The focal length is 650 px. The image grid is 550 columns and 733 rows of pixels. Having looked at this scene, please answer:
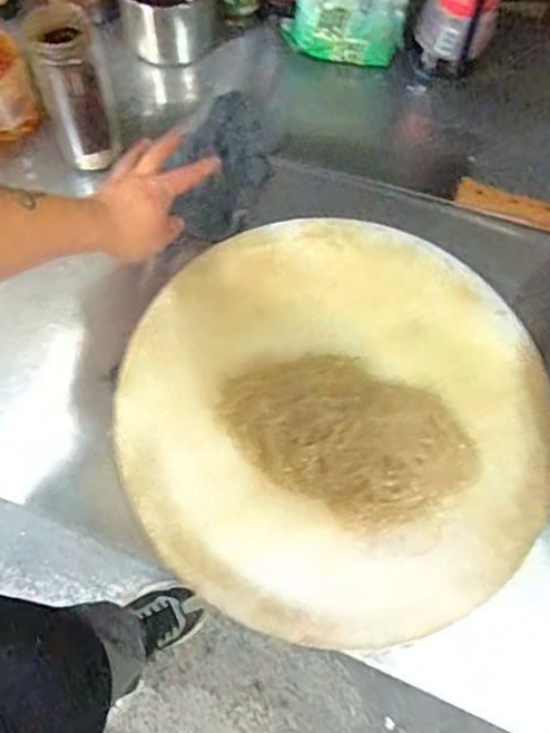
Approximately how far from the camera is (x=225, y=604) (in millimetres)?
564

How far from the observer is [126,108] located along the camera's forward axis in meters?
0.738

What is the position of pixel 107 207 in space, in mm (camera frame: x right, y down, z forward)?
(-140, -132, 528)

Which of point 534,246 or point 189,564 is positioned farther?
point 534,246

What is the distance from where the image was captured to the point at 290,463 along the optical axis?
0.581 meters

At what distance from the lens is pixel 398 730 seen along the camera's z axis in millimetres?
1291

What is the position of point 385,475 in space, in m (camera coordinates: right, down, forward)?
(0.096, 0.095, 0.579)

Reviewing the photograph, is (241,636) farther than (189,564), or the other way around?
(241,636)

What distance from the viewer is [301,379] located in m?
0.609

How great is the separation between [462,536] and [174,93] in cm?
60.6

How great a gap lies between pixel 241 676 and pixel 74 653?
70.7cm

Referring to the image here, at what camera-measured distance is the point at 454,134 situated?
2.719 ft

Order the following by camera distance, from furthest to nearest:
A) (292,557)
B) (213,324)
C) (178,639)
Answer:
(178,639)
(213,324)
(292,557)

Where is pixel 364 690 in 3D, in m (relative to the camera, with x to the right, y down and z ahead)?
(0.170, 0.623, 1.283)

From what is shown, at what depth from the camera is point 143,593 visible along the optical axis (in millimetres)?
1292

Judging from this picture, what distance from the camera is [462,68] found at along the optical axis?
80.1 centimetres

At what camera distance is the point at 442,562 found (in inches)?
23.03

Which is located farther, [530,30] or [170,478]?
[530,30]

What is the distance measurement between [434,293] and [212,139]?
0.300m

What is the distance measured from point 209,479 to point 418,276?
11.58 inches

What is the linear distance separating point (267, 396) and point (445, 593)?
0.754ft

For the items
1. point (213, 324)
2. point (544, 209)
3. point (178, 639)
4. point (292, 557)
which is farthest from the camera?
point (178, 639)

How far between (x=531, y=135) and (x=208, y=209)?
1.392 ft
